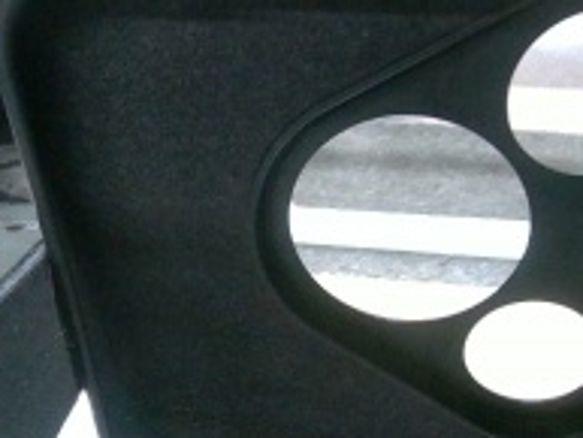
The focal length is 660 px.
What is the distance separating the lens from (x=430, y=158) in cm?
141.1

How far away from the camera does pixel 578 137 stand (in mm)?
1399

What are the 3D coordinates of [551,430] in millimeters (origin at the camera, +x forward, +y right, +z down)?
(85, 35, 28)

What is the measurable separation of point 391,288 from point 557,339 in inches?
3.60

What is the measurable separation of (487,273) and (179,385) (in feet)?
3.75

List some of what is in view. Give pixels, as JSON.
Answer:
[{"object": "black phone case", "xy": [409, 285]}]

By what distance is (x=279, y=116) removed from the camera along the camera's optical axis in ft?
0.24

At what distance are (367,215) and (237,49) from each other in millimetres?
1258

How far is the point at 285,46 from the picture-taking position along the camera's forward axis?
69 millimetres

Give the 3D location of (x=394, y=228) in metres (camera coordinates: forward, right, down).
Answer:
(1.285, 0.203, 0.019)

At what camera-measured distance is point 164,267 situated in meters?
0.08

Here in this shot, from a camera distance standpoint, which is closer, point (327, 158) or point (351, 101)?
point (351, 101)

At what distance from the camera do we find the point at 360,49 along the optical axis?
0.07m

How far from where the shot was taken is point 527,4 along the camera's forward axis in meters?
0.06

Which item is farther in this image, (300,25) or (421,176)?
(421,176)

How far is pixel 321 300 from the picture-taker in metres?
0.08

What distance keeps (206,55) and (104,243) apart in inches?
1.05
